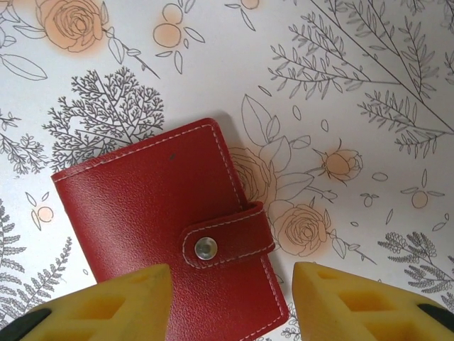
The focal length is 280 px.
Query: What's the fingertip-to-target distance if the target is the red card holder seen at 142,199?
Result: It measures 0.051 m.
